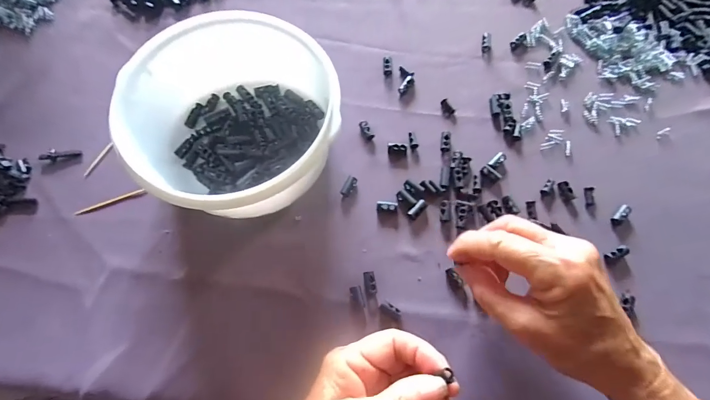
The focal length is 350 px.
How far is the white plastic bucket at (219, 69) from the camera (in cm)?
29.0
